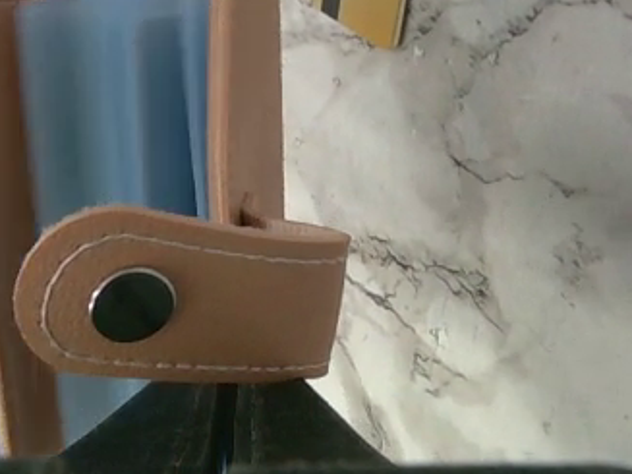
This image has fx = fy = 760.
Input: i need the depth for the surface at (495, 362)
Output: 23.9 centimeters.
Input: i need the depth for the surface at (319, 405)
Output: 9.5 centimeters.
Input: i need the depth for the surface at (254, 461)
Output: 7.6 centimeters.
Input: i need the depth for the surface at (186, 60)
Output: 11.4 centimeters.
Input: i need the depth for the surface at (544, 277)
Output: 21.6 centimeters.
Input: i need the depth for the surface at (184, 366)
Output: 9.3 centimeters.
